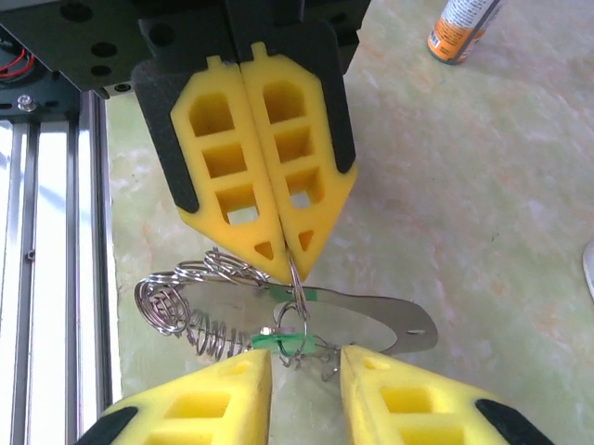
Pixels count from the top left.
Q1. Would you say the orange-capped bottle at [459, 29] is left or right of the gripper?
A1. right

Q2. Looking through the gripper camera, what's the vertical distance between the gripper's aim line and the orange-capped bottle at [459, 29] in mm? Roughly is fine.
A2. up 101 mm

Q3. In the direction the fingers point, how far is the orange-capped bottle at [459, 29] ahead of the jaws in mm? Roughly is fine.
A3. roughly 372 mm

